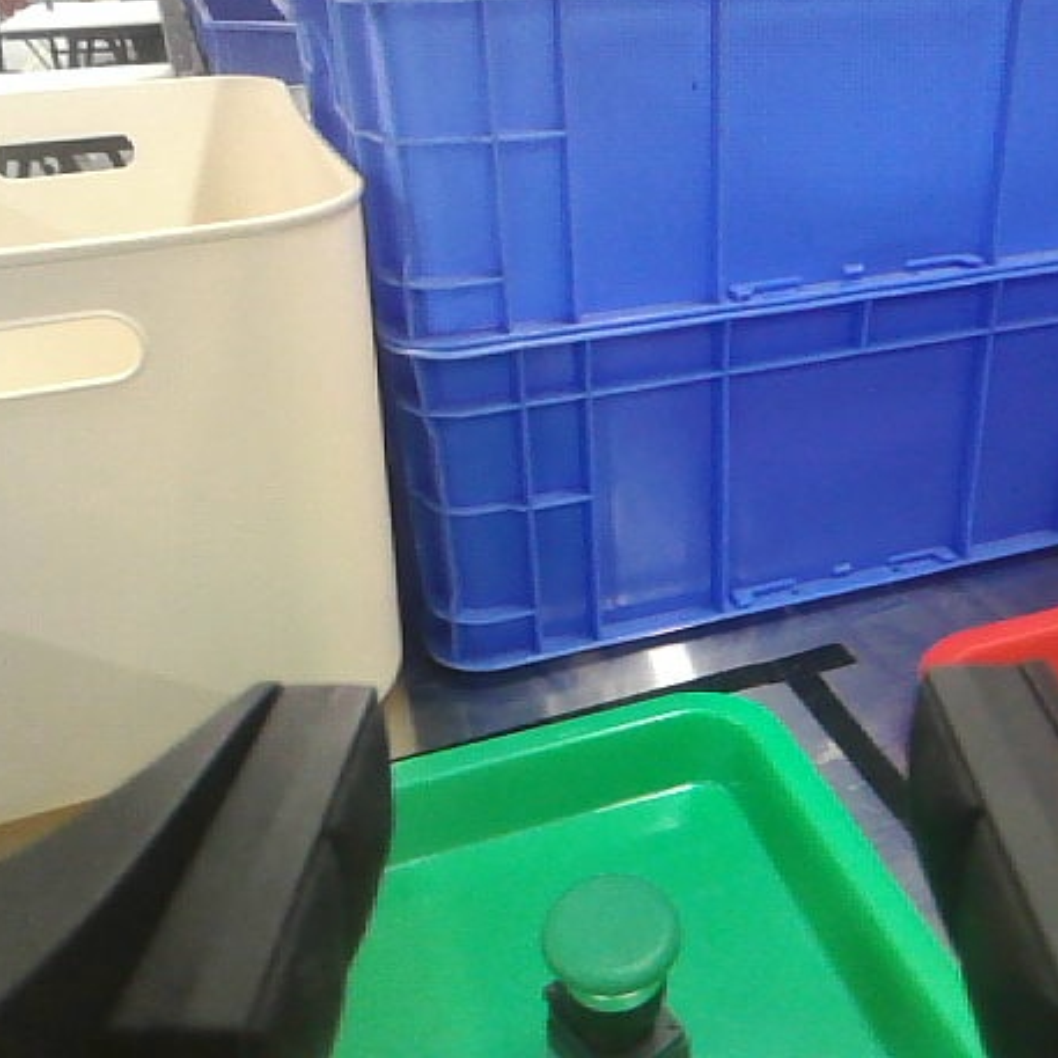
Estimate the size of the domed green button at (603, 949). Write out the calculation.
Real size ≈ 3.5 cm
Opposite edges: (563, 981), (667, 900)
Size in the image = √((667 − 563)² + (981 − 900)²) = 132 px
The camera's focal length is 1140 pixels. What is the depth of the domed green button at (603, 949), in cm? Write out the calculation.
Depth = focal length × real size ÷ size in the image = 1140 × 3.5 ÷ 132 = 30.2 cm
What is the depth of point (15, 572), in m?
0.398
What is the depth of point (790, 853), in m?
0.409
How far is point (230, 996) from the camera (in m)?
0.072
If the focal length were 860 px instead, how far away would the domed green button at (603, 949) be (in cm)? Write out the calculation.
Depth = focal length × real size ÷ size in the image = 860 × 3.5 ÷ 132 = 22.8 cm
